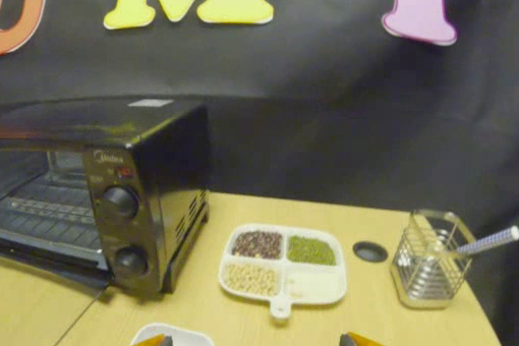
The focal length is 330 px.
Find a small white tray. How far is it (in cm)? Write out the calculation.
Pixel: (309, 283)
Edge pixels: (219, 266), (345, 279)
Apparent size = √((345 − 219)² + (279 − 266)²) = 127 px
Actual size ≈ 15.5 cm
Distance = focal length × actual size / apparent size = 330 × 15.5 / 127 = 40.3 cm
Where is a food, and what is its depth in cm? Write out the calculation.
Pixel: (250, 278)
Edge pixels: (223, 275), (278, 283)
Apparent size = √((278 − 223)² + (283 − 275)²) = 56 px
Actual size ≈ 6.5 cm
Distance = focal length × actual size / apparent size = 330 × 6.5 / 56 = 38.3 cm
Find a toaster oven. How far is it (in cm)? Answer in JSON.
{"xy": [74, 179], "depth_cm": 52.3}
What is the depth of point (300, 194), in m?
0.69
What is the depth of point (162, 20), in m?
0.53
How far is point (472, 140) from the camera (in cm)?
59.3
